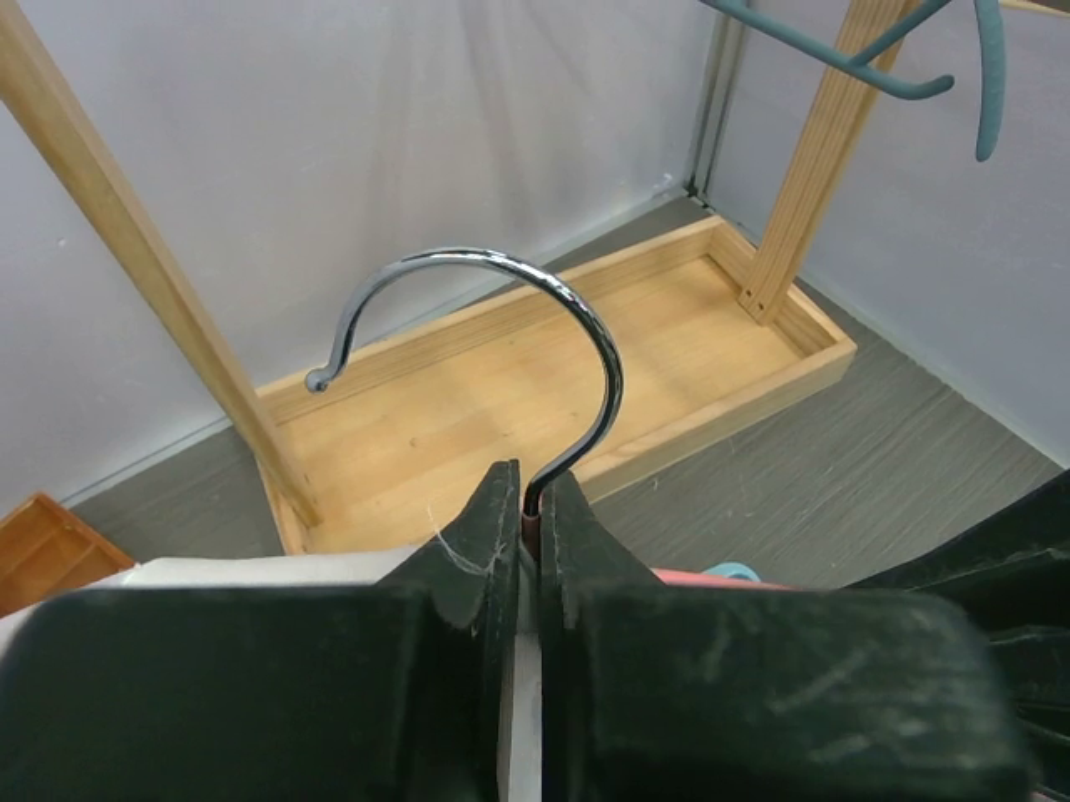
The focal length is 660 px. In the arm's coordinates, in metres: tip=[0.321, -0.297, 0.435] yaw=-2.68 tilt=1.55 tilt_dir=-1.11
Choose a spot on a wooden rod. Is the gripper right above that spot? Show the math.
Wooden rod: pixel (35, 91)
Going straight down, the gripper lands at: (539, 780)
Offset right in the picture ≈ -0.189 m
Offset up in the picture ≈ 0.168 m
Picture right, in the arm's axes = (cos(yaw), sin(yaw)) = (cos(-2.68), sin(-2.68)) = (-0.895, -0.445)
Picture up, in the arm's axes = (-sin(yaw), cos(yaw)) = (0.445, -0.895)
Move = offset right · picture right + offset up · picture up = -0.189 · (-0.895, -0.445) + 0.168 · (0.445, -0.895) = (0.244, -0.066) m
Goal = tip + move = (0.321, -0.297) + (0.244, -0.066) = (0.565, -0.363) m
Distance to move = √(0.244² + (-0.066)²) = 0.253 m
Lined up (within 0.02 m)? 0.253 ≥ 0.02, so no
